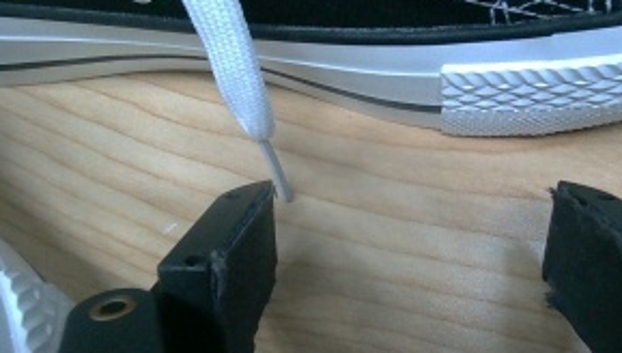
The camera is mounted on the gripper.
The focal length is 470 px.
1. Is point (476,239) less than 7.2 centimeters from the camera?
No.
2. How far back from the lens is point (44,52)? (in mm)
133 millimeters from the camera.
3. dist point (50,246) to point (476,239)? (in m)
My estimate is 0.105 meters.
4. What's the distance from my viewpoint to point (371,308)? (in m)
The depth is 0.102 meters.
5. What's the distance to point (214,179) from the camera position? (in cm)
Around 12.5 centimeters.
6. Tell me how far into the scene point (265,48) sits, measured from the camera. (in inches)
Depth: 4.3 inches.
